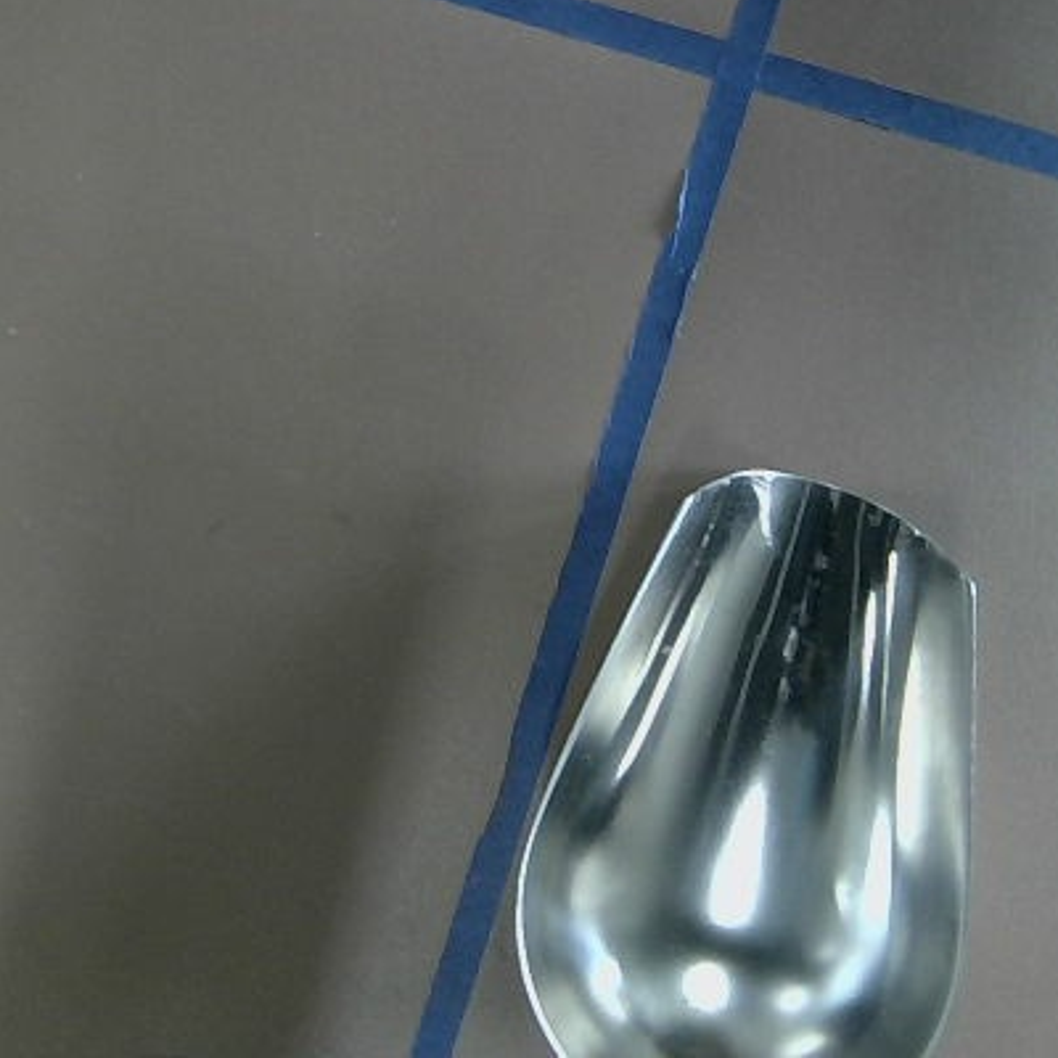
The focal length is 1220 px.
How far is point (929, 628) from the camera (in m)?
0.291
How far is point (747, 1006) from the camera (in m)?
0.284
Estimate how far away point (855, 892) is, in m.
0.283
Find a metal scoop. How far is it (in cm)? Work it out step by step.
Position in the image: (741, 887)
Edges: (559, 760), (966, 775)
Size in pixels = sqrt((966 - 559)**2 + (775 - 760)**2) = 407 px
True size ~ 9.6 cm
Depth = focal length * true size / size in pixels = 1220 * 9.6 / 407 = 28.8 cm
